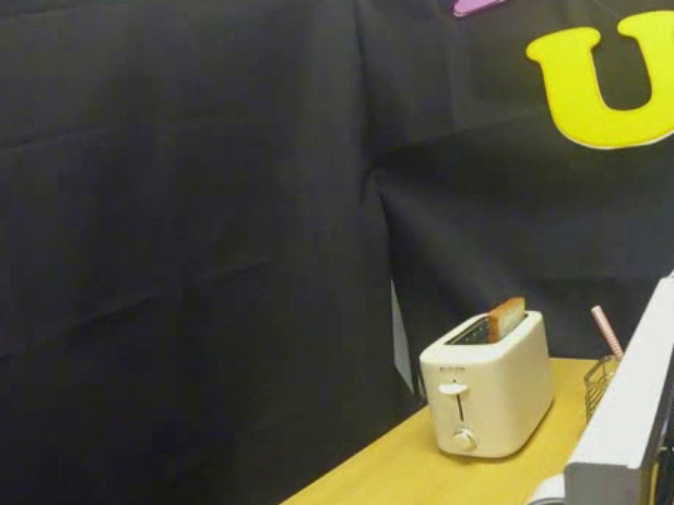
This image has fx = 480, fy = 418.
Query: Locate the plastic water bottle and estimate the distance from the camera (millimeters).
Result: I don't see a plastic water bottle.
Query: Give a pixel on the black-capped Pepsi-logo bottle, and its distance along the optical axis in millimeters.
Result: I don't see any black-capped Pepsi-logo bottle in this image.
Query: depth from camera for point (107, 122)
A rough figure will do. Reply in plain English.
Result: I'd estimate 815 mm.
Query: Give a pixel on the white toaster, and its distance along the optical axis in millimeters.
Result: (486, 384), 527 mm
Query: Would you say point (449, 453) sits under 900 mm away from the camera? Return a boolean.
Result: true
